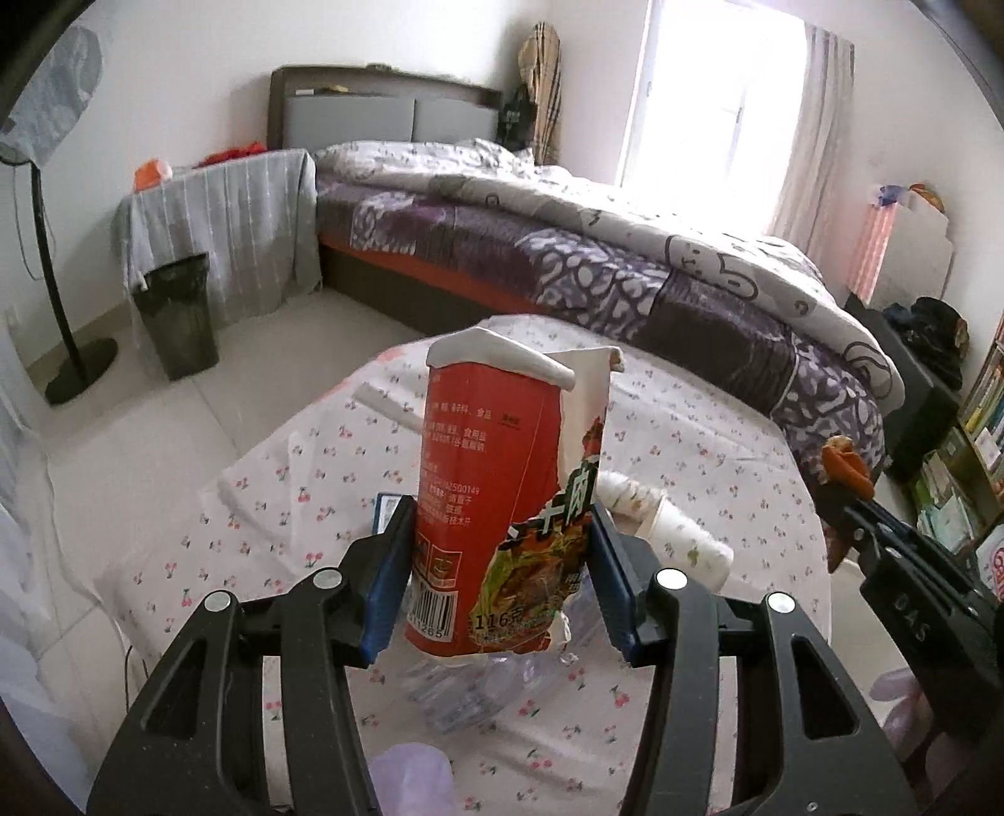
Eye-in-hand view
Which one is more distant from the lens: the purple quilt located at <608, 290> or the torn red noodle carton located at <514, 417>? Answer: the purple quilt
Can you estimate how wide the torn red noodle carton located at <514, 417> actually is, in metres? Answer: 0.05 metres
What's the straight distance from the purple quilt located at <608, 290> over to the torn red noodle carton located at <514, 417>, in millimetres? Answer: 620 millimetres
